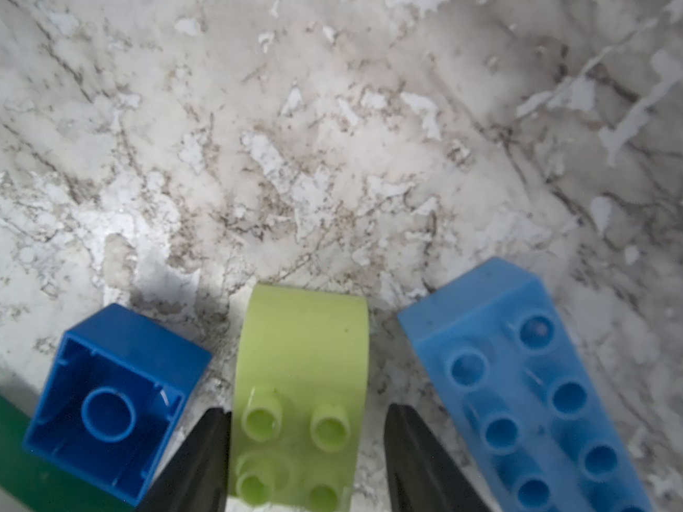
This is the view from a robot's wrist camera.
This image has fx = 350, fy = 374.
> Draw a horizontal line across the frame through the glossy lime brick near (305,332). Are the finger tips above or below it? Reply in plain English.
The finger tips appear below the glossy lime brick near (305,332) in the frame.
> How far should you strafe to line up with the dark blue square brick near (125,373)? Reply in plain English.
Best guess: 0.045 m to the left.
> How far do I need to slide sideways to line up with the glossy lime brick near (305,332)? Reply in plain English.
0.001 m to the right or so.
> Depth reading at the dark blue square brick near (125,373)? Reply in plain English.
I'd say 0.089 m.
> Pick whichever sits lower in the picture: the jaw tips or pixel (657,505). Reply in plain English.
In the picture, pixel (657,505) appears lower than the jaw tips.
